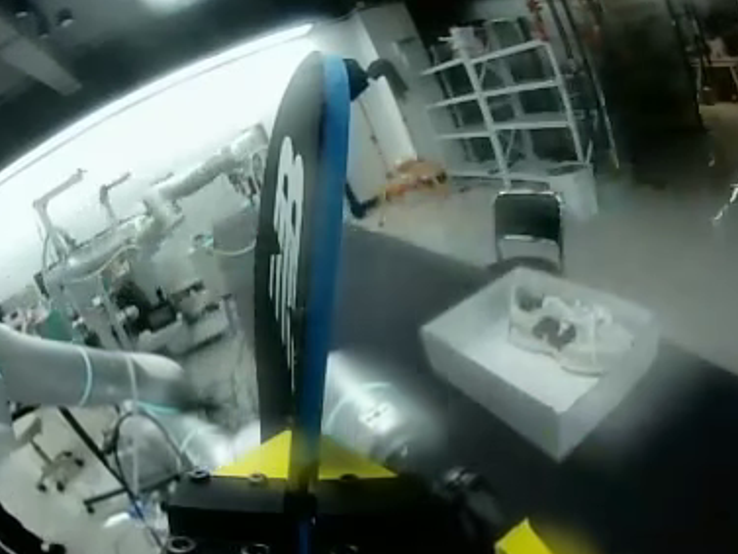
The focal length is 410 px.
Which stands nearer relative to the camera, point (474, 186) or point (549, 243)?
point (549, 243)

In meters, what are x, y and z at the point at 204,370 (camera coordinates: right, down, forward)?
(-1.191, 0.693, 2.805)

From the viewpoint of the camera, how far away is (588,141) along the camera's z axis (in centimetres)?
315.3

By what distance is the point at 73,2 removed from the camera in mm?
2302

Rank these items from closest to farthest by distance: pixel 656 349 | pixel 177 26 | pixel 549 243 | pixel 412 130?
1. pixel 656 349
2. pixel 549 243
3. pixel 177 26
4. pixel 412 130

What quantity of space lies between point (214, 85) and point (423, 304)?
4209mm

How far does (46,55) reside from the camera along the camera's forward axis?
2364mm

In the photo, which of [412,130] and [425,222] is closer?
[425,222]

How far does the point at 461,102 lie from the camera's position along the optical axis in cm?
467.3

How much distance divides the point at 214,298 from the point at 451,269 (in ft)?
11.132

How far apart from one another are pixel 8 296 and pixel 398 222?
4806 mm

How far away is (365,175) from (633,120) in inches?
129.46

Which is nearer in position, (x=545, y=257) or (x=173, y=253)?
(x=545, y=257)

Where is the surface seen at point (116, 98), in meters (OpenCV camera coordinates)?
(-2.760, -2.046, 3.704)

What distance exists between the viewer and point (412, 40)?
474.5cm

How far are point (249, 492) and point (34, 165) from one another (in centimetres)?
524.7

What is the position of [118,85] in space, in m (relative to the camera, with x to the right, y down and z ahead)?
(-2.737, -2.207, 3.670)

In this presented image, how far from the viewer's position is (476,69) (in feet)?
12.823

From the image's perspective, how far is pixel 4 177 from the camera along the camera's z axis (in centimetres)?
331.2

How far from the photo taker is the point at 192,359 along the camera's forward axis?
3082 mm

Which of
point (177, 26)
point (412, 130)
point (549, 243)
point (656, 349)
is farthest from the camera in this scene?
point (412, 130)

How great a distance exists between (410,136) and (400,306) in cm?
429.4

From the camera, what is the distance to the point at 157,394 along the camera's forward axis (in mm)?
595
